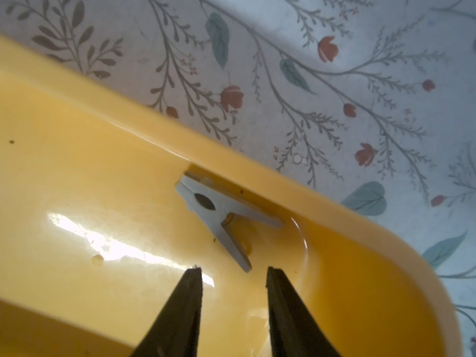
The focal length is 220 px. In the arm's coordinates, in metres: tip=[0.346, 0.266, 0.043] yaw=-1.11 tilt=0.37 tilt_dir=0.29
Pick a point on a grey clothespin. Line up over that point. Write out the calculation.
Grey clothespin: at (215, 206)
Spot straight below the gripper: (232, 258)
Offset right in the picture ~ -0.009 m
Offset up in the picture ~ 0.027 m
Picture right, in the arm's axes = (cos(yaw), sin(yaw)) = (cos(-1.11), sin(-1.11)) = (0.445, -0.896)
Picture up, in the arm's axes = (-sin(yaw), cos(yaw)) = (0.896, 0.445)
Move = offset right * picture right + offset up * picture up = -0.009 * (0.445, -0.896) + 0.027 * (0.896, 0.445) = (0.020, 0.020) m
Goal = tip + move = (0.346, 0.266) + (0.020, 0.020) = (0.366, 0.286) m
Distance to move = sqrt(0.020**2 + 0.020**2) = 0.028 m
Lined up before the move (within 0.02 m)? 0.028 >= 0.02, so no
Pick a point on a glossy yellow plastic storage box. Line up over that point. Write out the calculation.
Glossy yellow plastic storage box: at (66, 237)
Spot straight below the gripper: (232, 258)
Offset right in the picture ~ -0.086 m
Offset up in the picture ~ 0.010 m
Picture right, in the arm's axes = (cos(yaw), sin(yaw)) = (cos(-1.11), sin(-1.11)) = (0.445, -0.896)
Picture up, in the arm's axes = (-sin(yaw), cos(yaw)) = (0.896, 0.445)
Move = offset right * picture right + offset up * picture up = -0.086 * (0.445, -0.896) + 0.010 * (0.896, 0.445) = (-0.029, 0.082) m
Goal = tip + move = (0.346, 0.266) + (-0.029, 0.082) = (0.317, 0.348) m
Distance to move = sqrt((-0.029)**2 + 0.082**2) = 0.087 m
Lined up before the move (within 0.02 m)? 0.087 >= 0.02, so no
